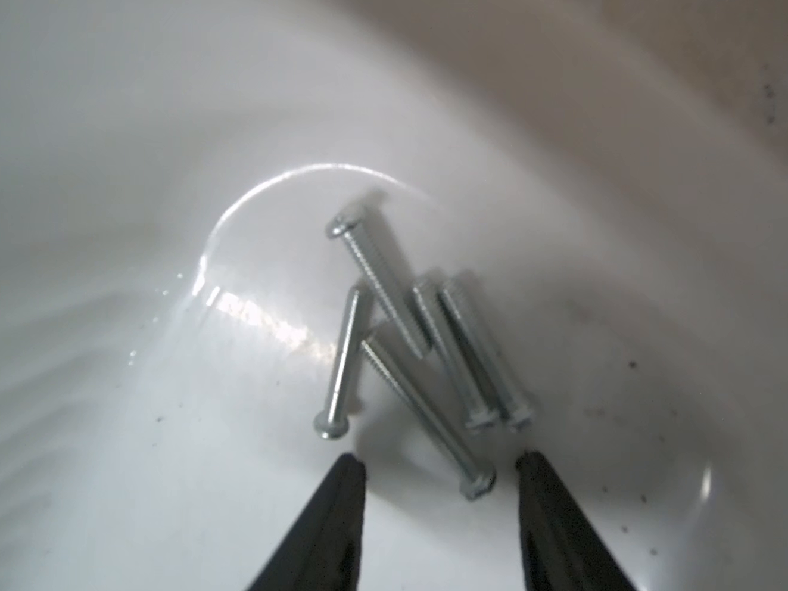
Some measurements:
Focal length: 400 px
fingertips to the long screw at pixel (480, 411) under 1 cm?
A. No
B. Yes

A

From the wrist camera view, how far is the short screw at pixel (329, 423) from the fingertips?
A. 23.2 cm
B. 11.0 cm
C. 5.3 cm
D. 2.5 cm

D

